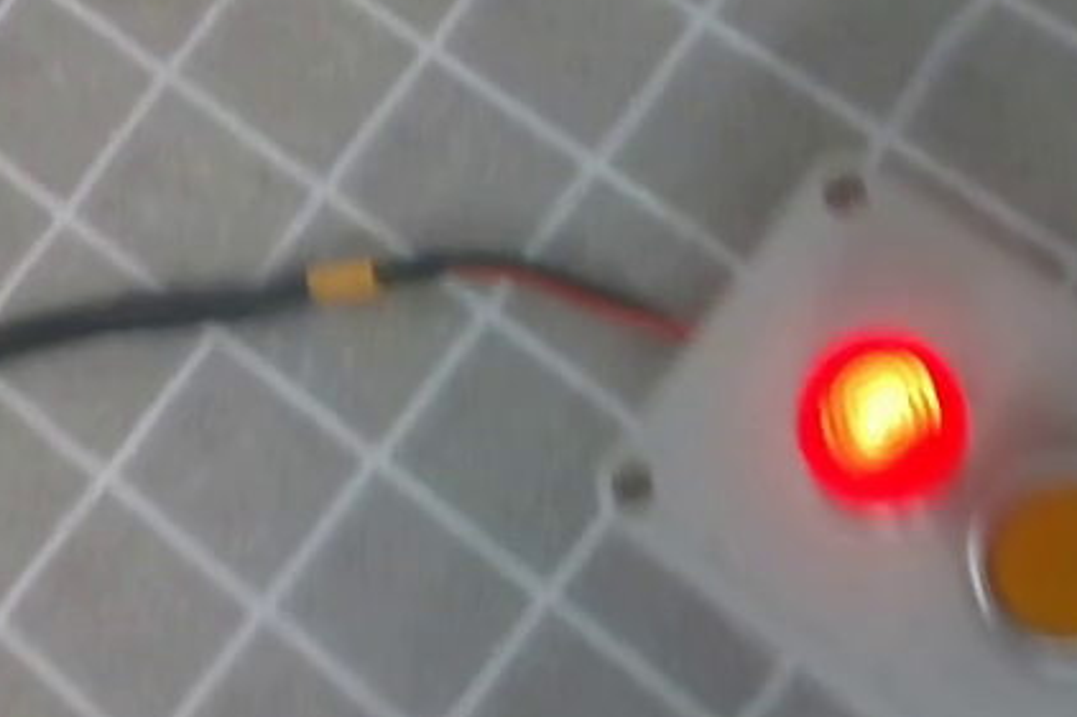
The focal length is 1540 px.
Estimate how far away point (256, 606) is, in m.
0.332
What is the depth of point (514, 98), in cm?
34.5
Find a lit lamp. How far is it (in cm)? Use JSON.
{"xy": [881, 417], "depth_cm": 23.3}
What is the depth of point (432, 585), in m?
0.326
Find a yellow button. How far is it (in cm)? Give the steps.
Location: (1070, 557)
Edge pixels: (1070, 483), (1070, 641)
Size in pixels = 641 - 483 = 158 px
Actual size ~ 2.4 cm
Depth = focal length * actual size / size in pixels = 1540 * 2.4 / 158 = 23.4 cm
